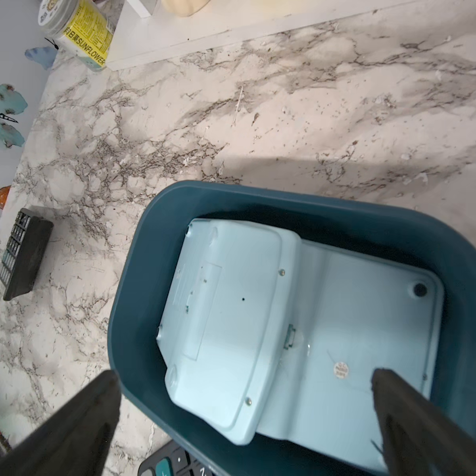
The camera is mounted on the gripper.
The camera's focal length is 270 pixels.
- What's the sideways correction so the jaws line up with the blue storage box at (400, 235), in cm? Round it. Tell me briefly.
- Probably 10 cm right.
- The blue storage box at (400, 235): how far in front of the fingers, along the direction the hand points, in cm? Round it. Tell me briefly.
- 8 cm forward.
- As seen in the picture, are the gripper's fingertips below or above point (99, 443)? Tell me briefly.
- The gripper's fingertips appear above point (99, 443) in the picture.
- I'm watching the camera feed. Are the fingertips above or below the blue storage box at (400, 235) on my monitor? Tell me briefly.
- In the image, the fingertips are below the blue storage box at (400, 235).
